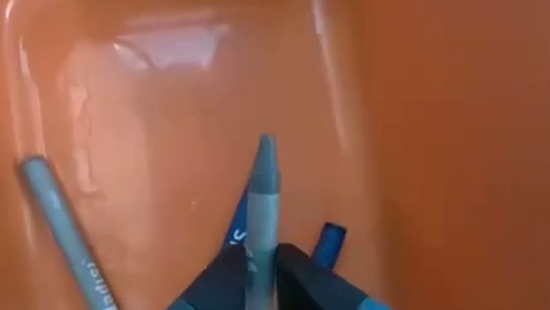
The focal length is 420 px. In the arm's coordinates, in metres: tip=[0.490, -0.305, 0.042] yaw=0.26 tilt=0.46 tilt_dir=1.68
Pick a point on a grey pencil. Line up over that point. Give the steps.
Grey pencil: at (264, 195)
Spot straight below the gripper: (249, 253)
Offset right in the picture ≈ -0.001 m
Offset up in the picture ≈ 0.017 m
Picture right, in the arm's axes = (cos(yaw), sin(yaw)) = (cos(0.26), sin(0.26)) = (0.966, 0.257)
Picture up, in the arm's axes = (-sin(yaw), cos(yaw)) = (-0.257, 0.966)
Move = offset right × picture right + offset up × picture up = -0.001 × (0.966, 0.257) + 0.017 × (-0.257, 0.966) = (-0.005, 0.016) m
Goal = tip + move = (0.490, -0.305) + (-0.005, 0.016) = (0.485, -0.289) m
Length of the move = √((-0.005)² + 0.016²) = 0.017 m
Lined up to begin with (within 0.02 m)? 0.017 < 0.02, so yes
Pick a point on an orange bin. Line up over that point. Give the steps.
Orange bin: at (424, 124)
Spot straight below the gripper: (249, 253)
Offset right in the picture ≈ 0.044 m
Offset up in the picture ≈ 0.036 m
Picture right, in the arm's axes = (cos(yaw), sin(yaw)) = (cos(0.26), sin(0.26)) = (0.966, 0.257)
Picture up, in the arm's axes = (-sin(yaw), cos(yaw)) = (-0.257, 0.966)
Move = offset right × picture right + offset up × picture up = 0.044 × (0.966, 0.257) + 0.036 × (-0.257, 0.966) = (0.033, 0.046) m
Goal = tip + move = (0.490, -0.305) + (0.033, 0.046) = (0.523, -0.259) m
Length of the move = √(0.033² + 0.046²) = 0.057 m
Lined up to begin with (within 0.02 m)? 0.057 ≥ 0.02, so no
